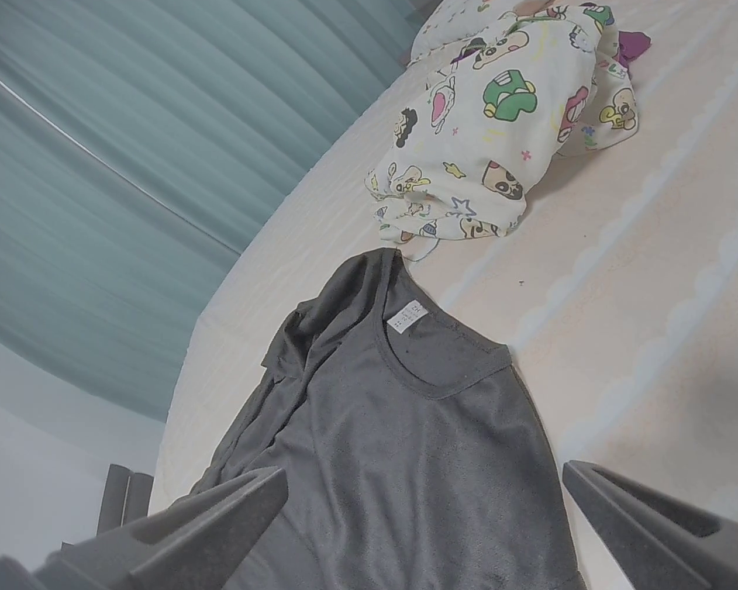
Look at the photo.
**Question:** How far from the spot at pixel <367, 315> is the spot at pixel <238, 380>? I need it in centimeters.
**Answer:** 34.9 cm

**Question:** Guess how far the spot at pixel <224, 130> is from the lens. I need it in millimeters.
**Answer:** 1357 mm

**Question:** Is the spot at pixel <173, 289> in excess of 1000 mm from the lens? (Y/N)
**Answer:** Y

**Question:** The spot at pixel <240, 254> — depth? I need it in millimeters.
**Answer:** 1685 mm

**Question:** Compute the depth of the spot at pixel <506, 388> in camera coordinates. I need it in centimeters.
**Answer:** 16.3 cm

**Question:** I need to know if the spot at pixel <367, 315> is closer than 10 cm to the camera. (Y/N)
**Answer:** N

